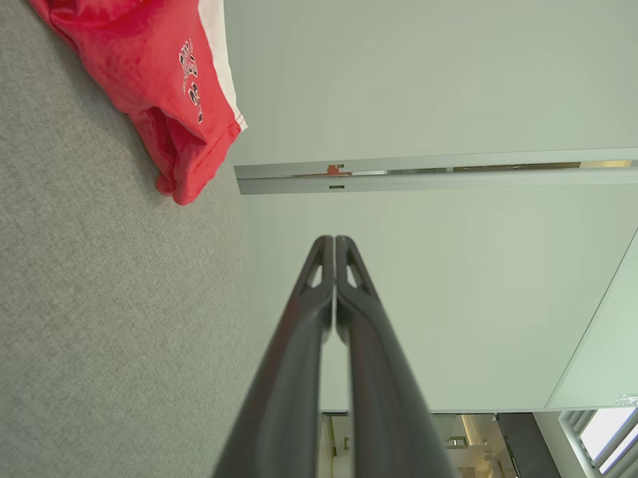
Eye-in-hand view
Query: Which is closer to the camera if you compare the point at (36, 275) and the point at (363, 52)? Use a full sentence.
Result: From the camera's viewpoint, the closer of the point at (36, 275) and the point at (363, 52) is the point at (36, 275).
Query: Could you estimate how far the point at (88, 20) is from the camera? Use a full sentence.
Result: In this image, the depth of the point at (88, 20) is roughly 6.3 in.
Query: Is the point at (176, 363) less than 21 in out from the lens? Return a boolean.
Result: true
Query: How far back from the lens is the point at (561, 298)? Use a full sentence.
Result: The camera is separated from the point at (561, 298) by 37.6 in.
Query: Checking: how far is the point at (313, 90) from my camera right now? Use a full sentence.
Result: The range from the camera to the point at (313, 90) is 25.2 in.
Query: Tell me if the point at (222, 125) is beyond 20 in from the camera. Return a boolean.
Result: false
